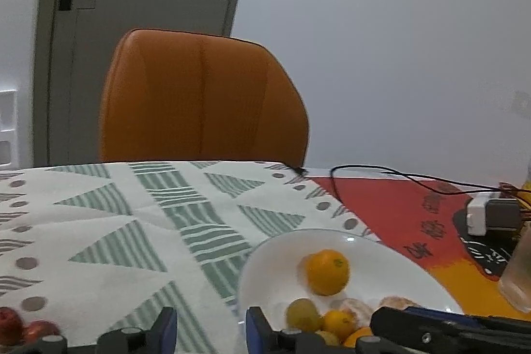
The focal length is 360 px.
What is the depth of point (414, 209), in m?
0.530
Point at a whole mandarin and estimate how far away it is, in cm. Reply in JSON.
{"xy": [326, 272], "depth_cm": 28.2}
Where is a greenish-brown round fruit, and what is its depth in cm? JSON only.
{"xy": [304, 314], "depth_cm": 24.7}
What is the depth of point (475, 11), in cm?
56.7
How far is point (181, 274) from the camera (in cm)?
29.1
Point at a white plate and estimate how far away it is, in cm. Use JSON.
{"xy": [386, 255], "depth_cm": 31.4}
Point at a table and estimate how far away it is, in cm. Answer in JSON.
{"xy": [100, 246], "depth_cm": 30.0}
